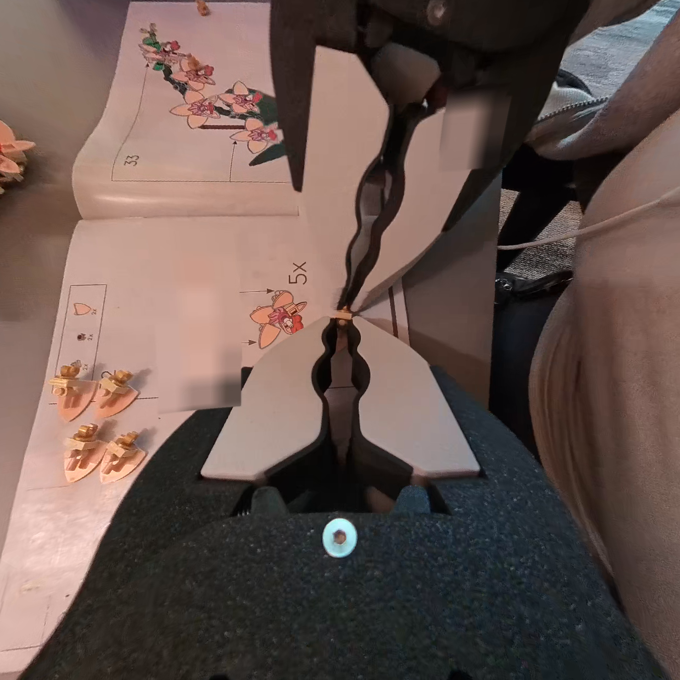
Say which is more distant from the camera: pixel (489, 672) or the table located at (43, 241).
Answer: The table located at (43, 241), by depth.
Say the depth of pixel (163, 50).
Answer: Roughly 200 mm from the viewpoint.
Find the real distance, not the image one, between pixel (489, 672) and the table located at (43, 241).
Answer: It comes to 238 mm.
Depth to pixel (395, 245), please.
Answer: Its depth is about 120 mm.
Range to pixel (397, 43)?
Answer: It's about 95 mm away.
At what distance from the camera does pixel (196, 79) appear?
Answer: I'd estimate 194 mm.
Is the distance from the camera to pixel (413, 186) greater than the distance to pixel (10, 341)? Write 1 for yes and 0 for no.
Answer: 0
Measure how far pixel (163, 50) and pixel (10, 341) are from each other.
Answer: 215 mm
